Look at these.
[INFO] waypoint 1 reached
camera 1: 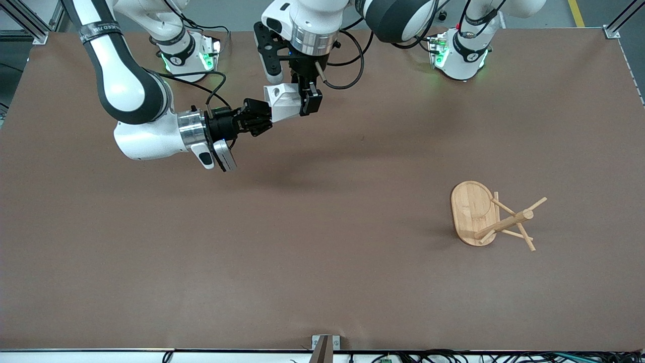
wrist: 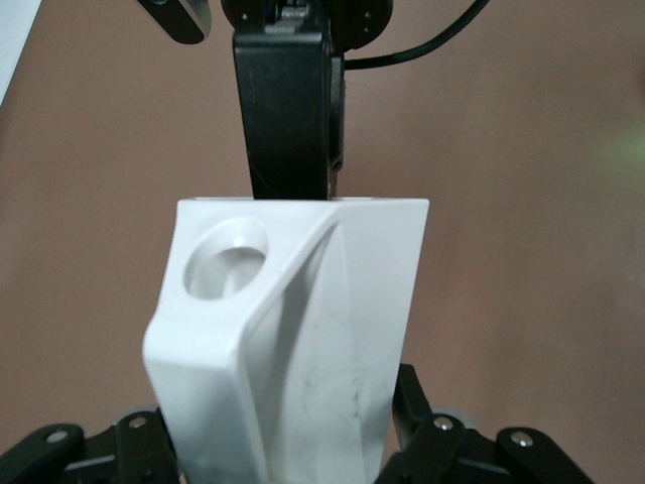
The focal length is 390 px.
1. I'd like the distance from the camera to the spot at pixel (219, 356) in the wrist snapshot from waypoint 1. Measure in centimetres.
9cm from the camera.
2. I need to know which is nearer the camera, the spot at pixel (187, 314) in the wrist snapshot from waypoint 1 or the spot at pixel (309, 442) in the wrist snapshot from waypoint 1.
The spot at pixel (187, 314) in the wrist snapshot from waypoint 1 is closest.
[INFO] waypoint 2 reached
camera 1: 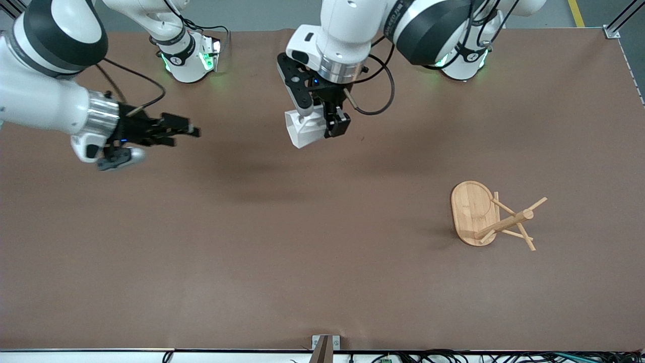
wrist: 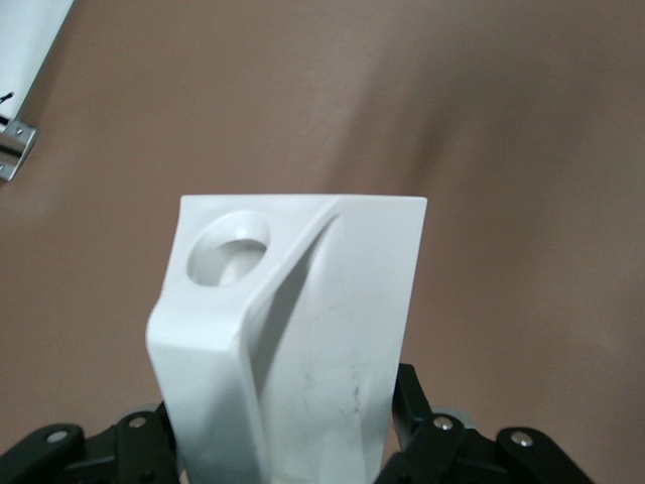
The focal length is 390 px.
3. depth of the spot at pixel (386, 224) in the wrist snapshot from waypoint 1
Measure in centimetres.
Its depth is about 13cm.
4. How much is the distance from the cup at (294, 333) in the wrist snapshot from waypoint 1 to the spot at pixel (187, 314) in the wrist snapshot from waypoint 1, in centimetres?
3cm or so.
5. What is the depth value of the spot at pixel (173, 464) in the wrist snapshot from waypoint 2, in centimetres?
Roughly 9cm.
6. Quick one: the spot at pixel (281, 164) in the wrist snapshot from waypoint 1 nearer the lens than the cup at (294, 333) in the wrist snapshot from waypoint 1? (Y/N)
N
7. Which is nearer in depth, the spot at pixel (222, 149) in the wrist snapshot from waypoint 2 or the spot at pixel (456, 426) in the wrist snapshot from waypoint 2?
Closer: the spot at pixel (456, 426) in the wrist snapshot from waypoint 2
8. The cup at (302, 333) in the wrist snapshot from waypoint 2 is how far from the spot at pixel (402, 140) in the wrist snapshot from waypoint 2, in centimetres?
I'd say 48cm.
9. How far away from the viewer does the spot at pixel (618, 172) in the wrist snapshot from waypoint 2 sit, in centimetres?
Close to 55cm.
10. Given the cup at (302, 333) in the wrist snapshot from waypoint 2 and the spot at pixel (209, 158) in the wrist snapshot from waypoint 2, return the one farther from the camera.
That would be the spot at pixel (209, 158) in the wrist snapshot from waypoint 2.
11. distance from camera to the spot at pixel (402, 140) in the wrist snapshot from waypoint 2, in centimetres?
The camera is 55cm from the spot at pixel (402, 140) in the wrist snapshot from waypoint 2.
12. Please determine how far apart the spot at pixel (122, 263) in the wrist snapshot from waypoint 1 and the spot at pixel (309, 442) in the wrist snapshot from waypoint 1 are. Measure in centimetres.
My estimate is 52cm.
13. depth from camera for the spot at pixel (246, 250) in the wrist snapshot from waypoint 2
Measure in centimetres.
11cm.
